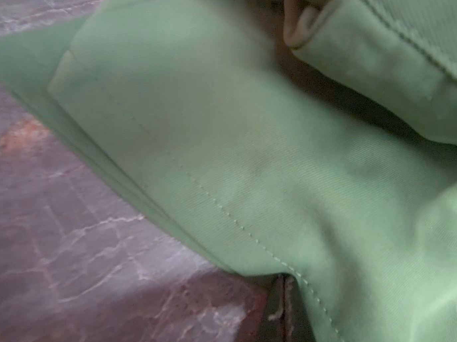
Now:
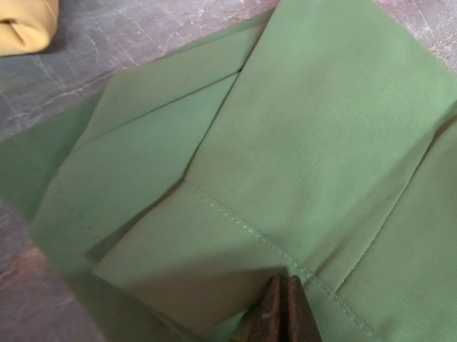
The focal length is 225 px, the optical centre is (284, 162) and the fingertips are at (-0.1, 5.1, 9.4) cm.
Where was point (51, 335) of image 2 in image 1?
[41, 201]
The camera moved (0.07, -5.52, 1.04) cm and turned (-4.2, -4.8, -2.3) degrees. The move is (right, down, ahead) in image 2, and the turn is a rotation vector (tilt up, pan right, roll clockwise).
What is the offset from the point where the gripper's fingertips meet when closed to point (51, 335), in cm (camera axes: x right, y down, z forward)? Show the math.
In image 1: (41, 201)
Lens distortion: small
Corrected for the turn = (41, 201) rotated by (4.2, 4.8, 2.3) degrees = (79, 173)
Parallax in y = 173 - 335 = -162 px
Pixels from centre = 173 - 162 = 11 px
Depth = (focal length * move down - pixels from centre * move ahead) / parallax = (225 * (-5.52) - 11 * 1.04) / (-162) = (-1242 - 11.44) / (-162) = -1253.44 / (-162) = 7.7 cm
Right of the camera: about -8.0 cm
Down from the camera: about 5.6 cm
From the fingertips = (right, down, depth) - fingertips = (-8.0, 5.6, 7.7) - (-0.1, 5.1, 9.4) = (-7.9, 0.5, -1.7) cm
Would the fingertips close on that exact spot? no
